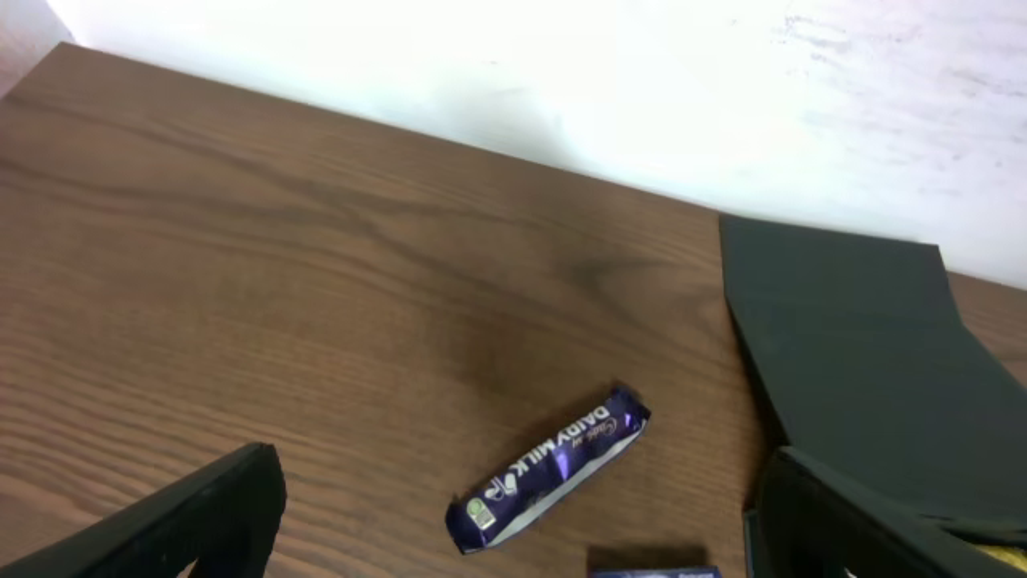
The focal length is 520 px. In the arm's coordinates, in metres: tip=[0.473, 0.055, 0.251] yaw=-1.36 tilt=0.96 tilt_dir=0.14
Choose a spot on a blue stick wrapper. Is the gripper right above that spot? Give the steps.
Blue stick wrapper: at (539, 479)
Where the gripper would land: (472, 541)
Gap right in the picture ≈ 0.039 m
Gap up in the picture ≈ 0.035 m
Picture right, in the arm's axes = (cos(yaw), sin(yaw)) = (cos(-1.36), sin(-1.36)) = (0.209, -0.978)
Picture up, in the arm's axes = (-sin(yaw), cos(yaw)) = (0.978, 0.209)
Move = gap right * picture right + gap up * picture up = 0.039 * (0.209, -0.978) + 0.035 * (0.978, 0.209) = (0.042, -0.031) m
Target = tip + move = (0.473, 0.055) + (0.042, -0.031) = (0.515, 0.024) m
Distance to move = sqrt(0.042^2 + (-0.031)^2) = 0.052 m
Lined up (within 0.02 m)? 0.052 >= 0.02, so no
